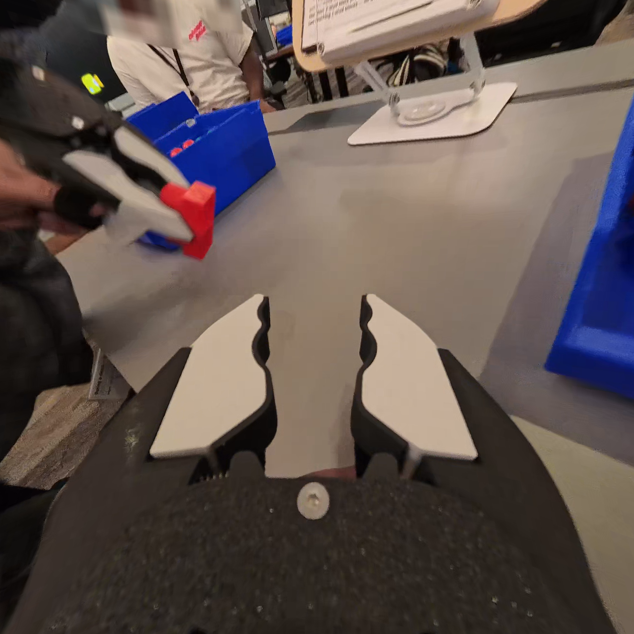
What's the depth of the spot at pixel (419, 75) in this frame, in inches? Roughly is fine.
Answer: approx. 68 inches
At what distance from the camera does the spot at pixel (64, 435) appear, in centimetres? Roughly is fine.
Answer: approx. 125 centimetres
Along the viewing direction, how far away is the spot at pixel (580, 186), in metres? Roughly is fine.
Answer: approx. 0.24 metres
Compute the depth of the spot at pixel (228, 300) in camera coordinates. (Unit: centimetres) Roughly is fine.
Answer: approx. 30 centimetres
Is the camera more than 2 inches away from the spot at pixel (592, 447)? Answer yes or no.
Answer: yes
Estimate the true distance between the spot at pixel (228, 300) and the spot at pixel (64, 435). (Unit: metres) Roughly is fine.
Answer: approx. 1.55 metres
